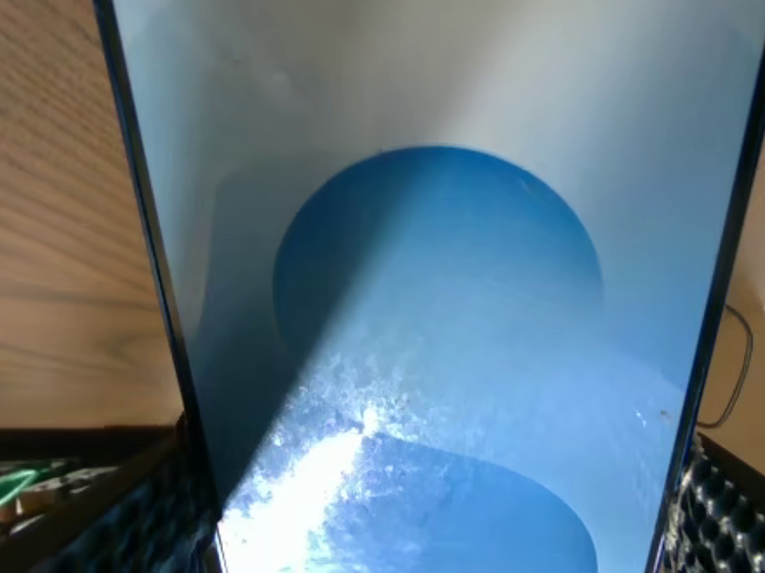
Prompt: Please give the three-axis offset from the jaws to the phone at pixel (444,129). Reply in plain English.
Response: 0.1 centimeters right, 5.7 centimeters up and 0.5 centimeters back in the hand's frame.

